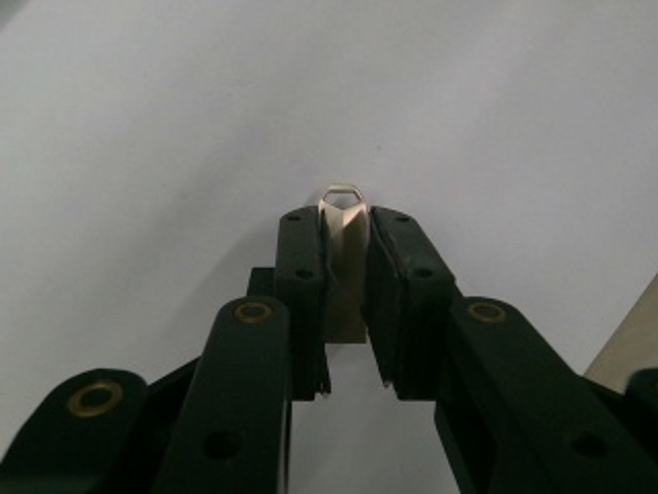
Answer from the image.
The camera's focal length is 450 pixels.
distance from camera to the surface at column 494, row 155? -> 4.9 inches
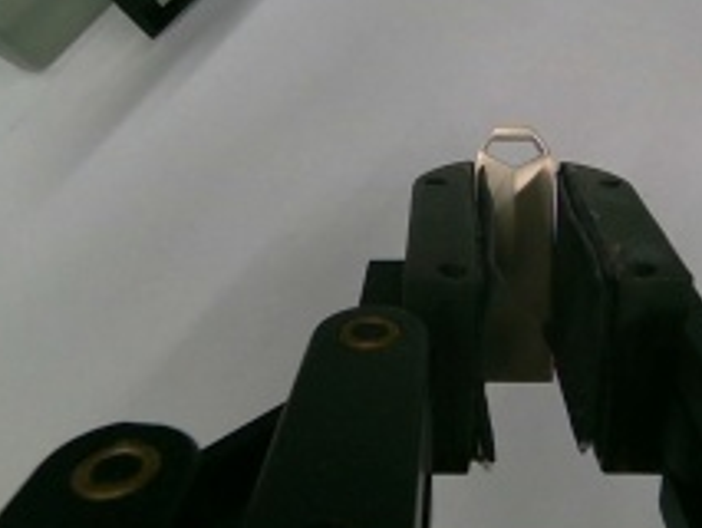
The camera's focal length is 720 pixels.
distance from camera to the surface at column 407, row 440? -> 2.2 inches
